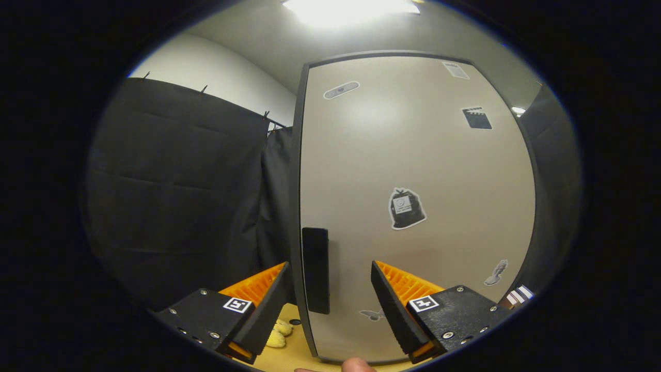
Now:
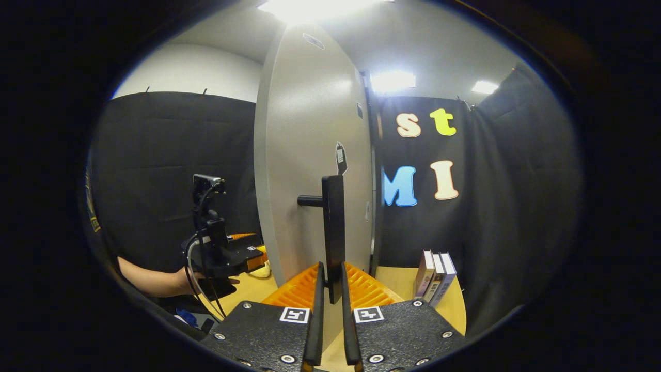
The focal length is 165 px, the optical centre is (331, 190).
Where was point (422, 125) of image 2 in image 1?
hidden
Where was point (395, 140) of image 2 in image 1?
hidden
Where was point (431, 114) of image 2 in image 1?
hidden
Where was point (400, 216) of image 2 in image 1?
hidden
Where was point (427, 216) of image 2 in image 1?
hidden
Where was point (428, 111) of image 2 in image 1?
hidden
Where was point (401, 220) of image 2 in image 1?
hidden
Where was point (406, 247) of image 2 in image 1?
hidden
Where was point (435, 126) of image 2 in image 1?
hidden
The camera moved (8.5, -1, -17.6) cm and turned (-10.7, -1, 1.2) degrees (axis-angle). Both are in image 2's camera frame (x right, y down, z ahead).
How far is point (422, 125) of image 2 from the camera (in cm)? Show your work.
In image 1: hidden, so can't triangulate
Depth ≈ 109.9 cm
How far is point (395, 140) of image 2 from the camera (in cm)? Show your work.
In image 1: hidden, so can't triangulate
Depth ≈ 112.0 cm
